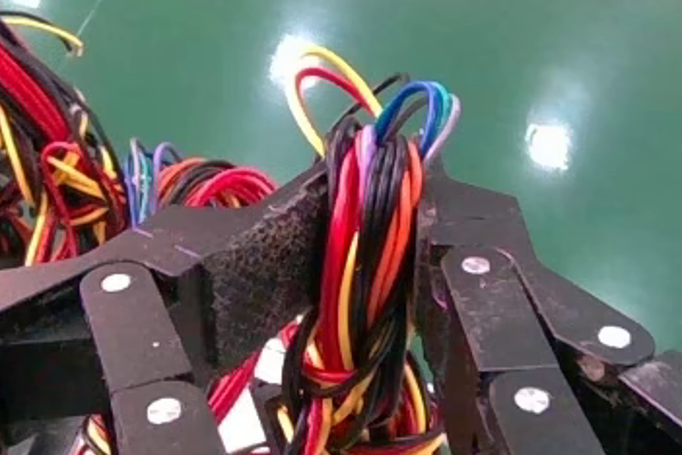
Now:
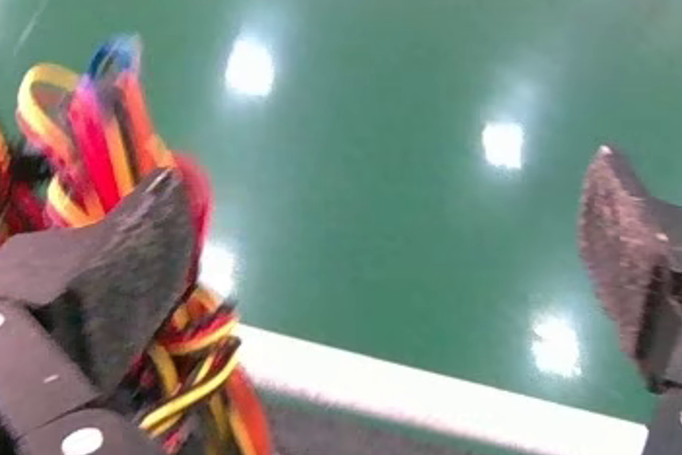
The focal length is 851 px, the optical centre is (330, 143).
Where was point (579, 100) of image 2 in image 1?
[631, 104]
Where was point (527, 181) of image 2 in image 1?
[576, 187]
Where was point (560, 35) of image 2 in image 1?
[612, 38]
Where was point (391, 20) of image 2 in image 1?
[441, 19]
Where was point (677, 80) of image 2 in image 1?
out of view
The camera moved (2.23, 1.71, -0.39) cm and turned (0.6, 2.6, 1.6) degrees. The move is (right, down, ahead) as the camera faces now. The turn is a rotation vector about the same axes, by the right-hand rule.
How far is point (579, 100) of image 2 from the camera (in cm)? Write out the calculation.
Same point in image 1: (631, 104)
Lens distortion: small
Corrected for the turn = (631, 104) rotated by (-0.6, -2.6, -1.6) degrees = (587, 106)
Parallax in x = 587 - 579 = 8 px, too small to triangulate
Depth by eye ≈ 250.6 cm
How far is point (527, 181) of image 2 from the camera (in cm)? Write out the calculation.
Same point in image 1: (576, 187)
Lens distortion: small
Corrected for the turn = (576, 187) rotated by (-0.6, -2.6, -1.6) degrees = (536, 189)
Parallax in x = 536 - 527 = 9 px, too small to triangulate
Depth by eye ≈ 216.4 cm
